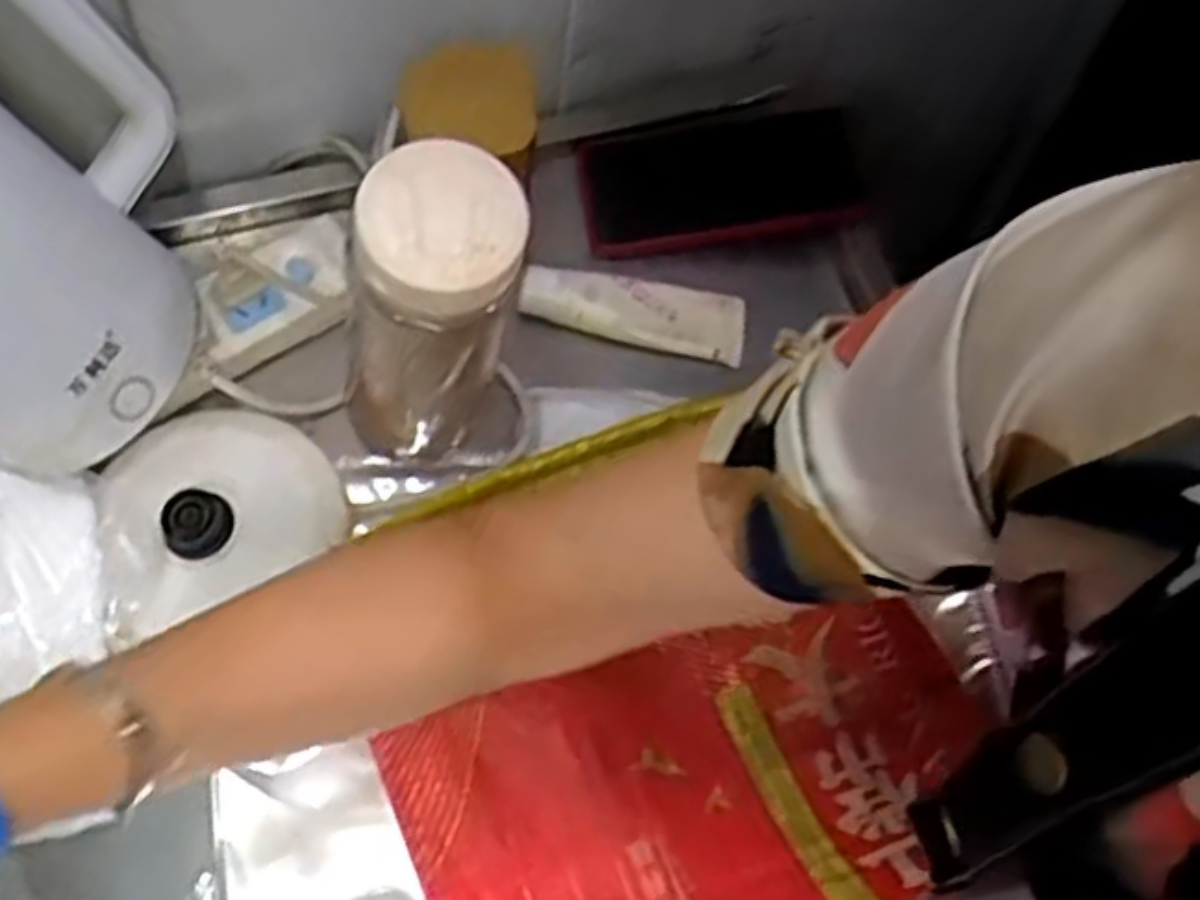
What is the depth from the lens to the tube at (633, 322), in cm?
65.6
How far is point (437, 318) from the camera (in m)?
0.506
